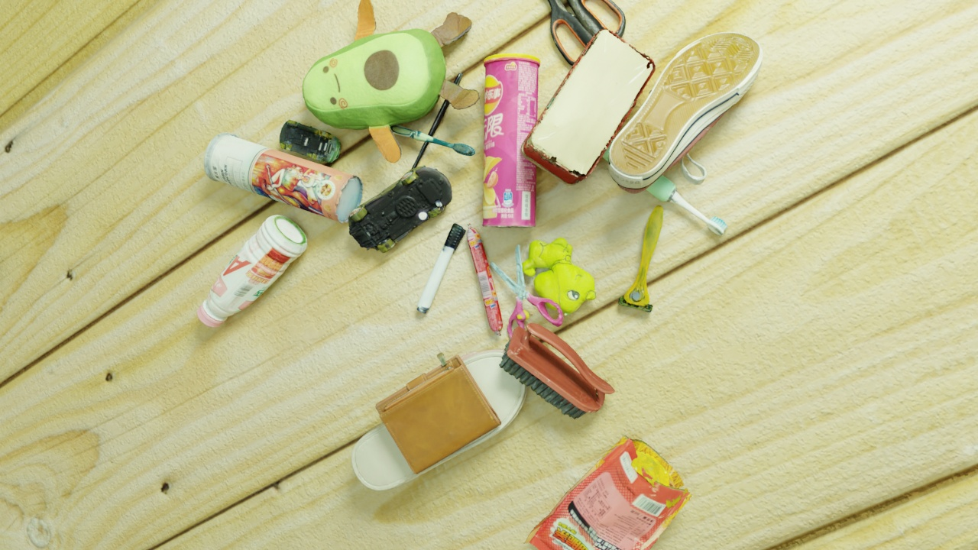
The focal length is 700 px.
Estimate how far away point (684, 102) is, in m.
0.777
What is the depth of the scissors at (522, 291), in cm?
90.3
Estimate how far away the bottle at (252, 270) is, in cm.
100.6
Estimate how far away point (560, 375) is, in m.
0.848
